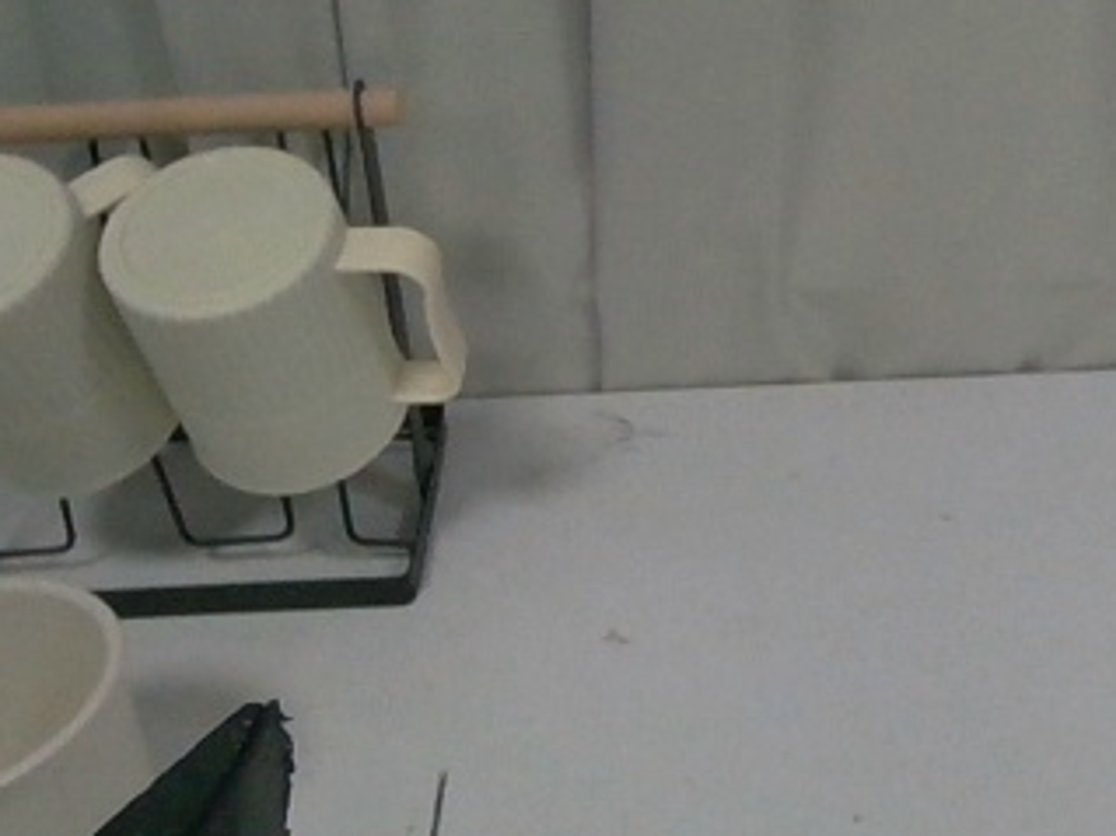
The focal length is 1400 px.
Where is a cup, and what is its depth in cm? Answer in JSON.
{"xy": [239, 274], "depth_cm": 42.5}
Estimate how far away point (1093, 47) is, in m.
0.549
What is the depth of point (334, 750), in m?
0.460
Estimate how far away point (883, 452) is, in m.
0.608
